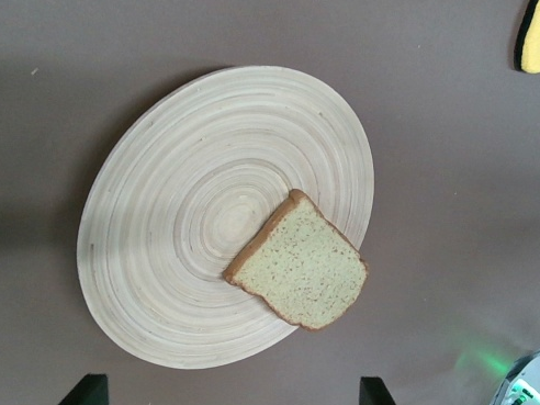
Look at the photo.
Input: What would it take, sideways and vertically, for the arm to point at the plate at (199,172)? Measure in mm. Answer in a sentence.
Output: The end effector points straight at the plate at (199,172) after shifting 45 millimeters to the left and 88 millimeters up.
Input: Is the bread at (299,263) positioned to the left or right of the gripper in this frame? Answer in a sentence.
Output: The side of the gripper that the bread at (299,263) is on is the right.
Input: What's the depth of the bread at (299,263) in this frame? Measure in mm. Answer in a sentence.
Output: Measured from the camera, the bread at (299,263) is 443 millimeters away.
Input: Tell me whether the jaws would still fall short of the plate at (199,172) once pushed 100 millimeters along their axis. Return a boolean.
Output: True
